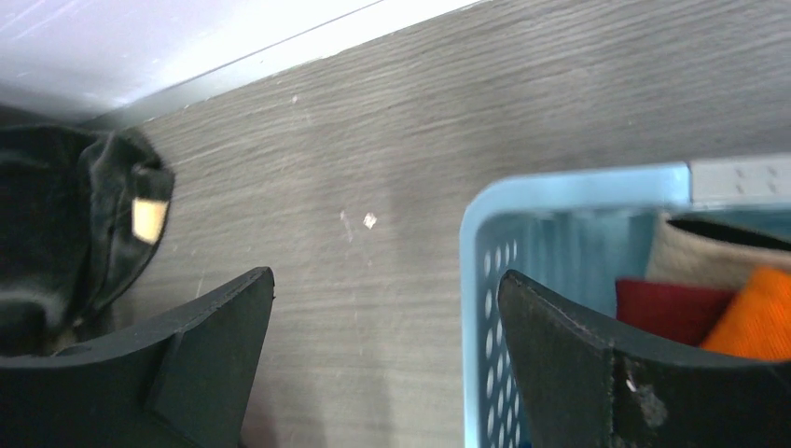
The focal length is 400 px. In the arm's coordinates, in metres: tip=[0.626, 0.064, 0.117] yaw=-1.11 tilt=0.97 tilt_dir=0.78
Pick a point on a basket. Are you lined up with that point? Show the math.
Basket: pixel (559, 226)
Where the gripper would land, going straight down: (447, 264)
Error right in the image ≈ 0.058 m
Error up in the image ≈ 0.020 m
Image right, in the arm's axes = (cos(yaw), sin(yaw)) = (cos(-1.11), sin(-1.11)) = (0.445, -0.896)
Image up, in the arm's axes = (-sin(yaw), cos(yaw)) = (0.896, 0.445)
Move = error right × image right + error up × image up = 0.058 × (0.445, -0.896) + 0.020 × (0.896, 0.445) = (0.044, -0.043) m
New position = tip + move = (0.626, 0.064) + (0.044, -0.043) = (0.670, 0.021) m
Distance to move = √(0.044² + (-0.043)²) = 0.062 m
Lined up (within 0.02 m)? 0.062 ≥ 0.02, so no
